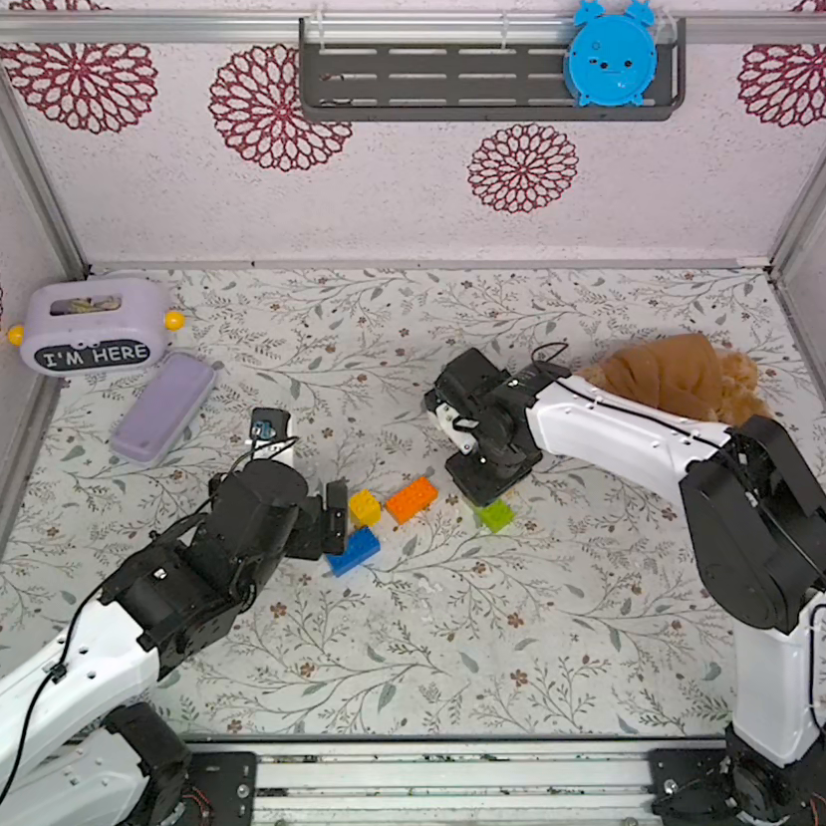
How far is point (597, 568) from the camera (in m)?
0.916
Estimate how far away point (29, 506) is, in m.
0.964
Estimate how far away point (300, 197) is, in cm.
117.6
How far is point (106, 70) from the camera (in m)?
1.012
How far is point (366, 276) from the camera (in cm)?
123.5
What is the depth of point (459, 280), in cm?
122.1
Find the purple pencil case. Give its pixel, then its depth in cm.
(154, 420), 101.1 cm
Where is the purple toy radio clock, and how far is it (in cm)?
(107, 324), 104.0 cm
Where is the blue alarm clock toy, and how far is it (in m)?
(610, 53), 0.904 m
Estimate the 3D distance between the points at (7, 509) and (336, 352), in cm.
49.5
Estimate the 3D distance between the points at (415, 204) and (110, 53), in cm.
49.3
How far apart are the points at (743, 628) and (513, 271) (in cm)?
75.2
